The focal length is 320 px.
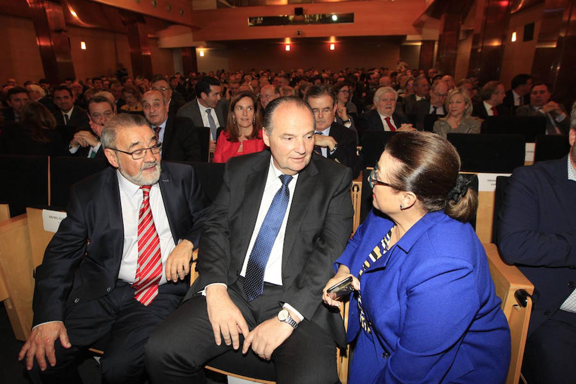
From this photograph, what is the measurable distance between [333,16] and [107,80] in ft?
43.3

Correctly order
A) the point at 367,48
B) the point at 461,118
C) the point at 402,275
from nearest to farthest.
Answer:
the point at 402,275
the point at 461,118
the point at 367,48

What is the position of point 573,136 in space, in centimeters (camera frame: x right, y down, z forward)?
(141, -27, 158)

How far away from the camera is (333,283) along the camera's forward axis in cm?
145

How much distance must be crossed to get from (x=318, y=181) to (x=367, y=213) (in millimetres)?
935

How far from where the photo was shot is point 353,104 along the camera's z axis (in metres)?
6.39

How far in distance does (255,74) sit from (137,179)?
14.9 metres

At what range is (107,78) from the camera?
484 inches

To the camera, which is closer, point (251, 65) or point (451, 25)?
point (451, 25)

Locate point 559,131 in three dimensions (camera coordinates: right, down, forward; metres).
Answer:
(3.69, -0.83, 4.32)

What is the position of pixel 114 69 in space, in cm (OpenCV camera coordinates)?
(-951, -674, 1748)

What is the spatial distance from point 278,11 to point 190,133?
18.3m

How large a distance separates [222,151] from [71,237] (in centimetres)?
203

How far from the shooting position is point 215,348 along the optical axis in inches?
60.6

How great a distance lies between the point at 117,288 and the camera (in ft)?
6.14

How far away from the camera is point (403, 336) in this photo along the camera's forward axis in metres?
1.13

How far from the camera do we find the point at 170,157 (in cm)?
365

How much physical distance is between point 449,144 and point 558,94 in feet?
20.7

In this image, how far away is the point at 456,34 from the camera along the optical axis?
537 inches

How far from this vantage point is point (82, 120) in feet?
17.2

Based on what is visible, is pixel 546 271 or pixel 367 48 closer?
pixel 546 271

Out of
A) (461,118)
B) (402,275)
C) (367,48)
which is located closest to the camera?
(402,275)

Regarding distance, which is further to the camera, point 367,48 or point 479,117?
point 367,48
